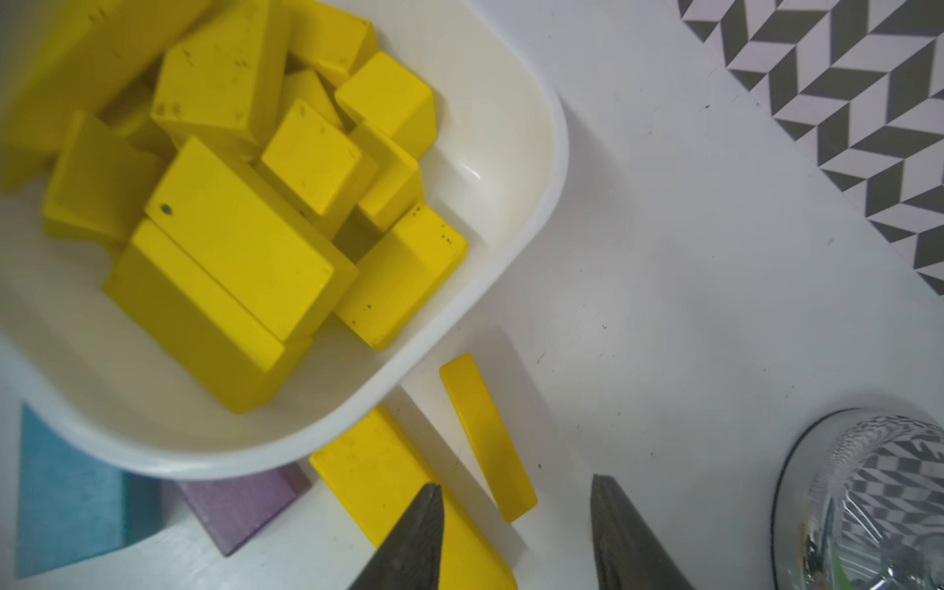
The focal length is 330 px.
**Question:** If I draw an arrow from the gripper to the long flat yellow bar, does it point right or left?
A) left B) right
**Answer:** A

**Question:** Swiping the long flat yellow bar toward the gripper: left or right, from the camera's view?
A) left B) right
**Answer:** B

